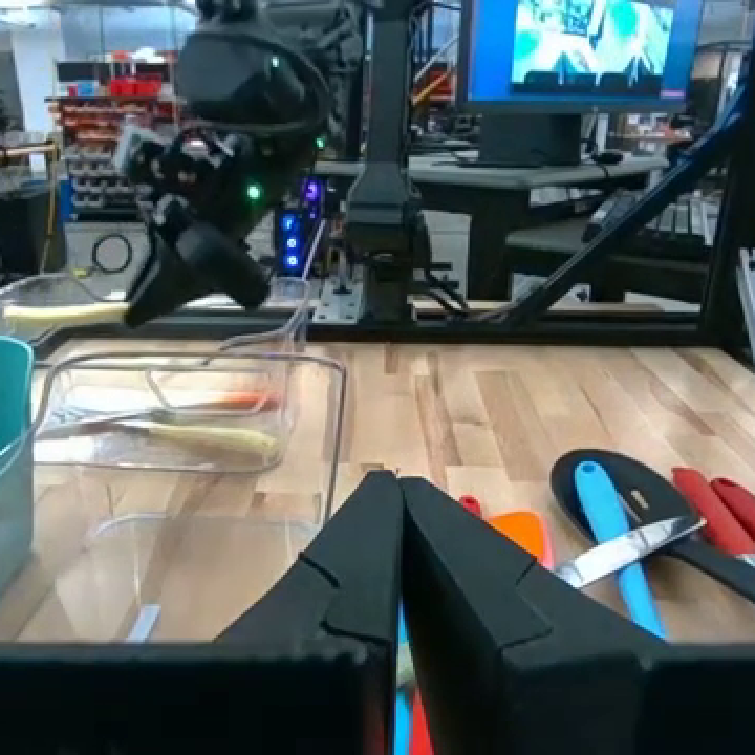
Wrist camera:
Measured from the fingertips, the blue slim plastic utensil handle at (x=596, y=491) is 0.354 m away.
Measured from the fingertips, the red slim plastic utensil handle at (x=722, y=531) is 0.364 m away.
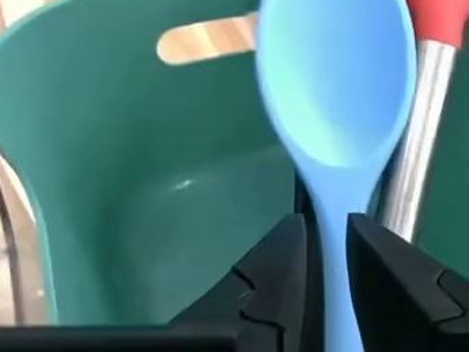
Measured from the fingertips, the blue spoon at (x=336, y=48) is 0.074 m away.
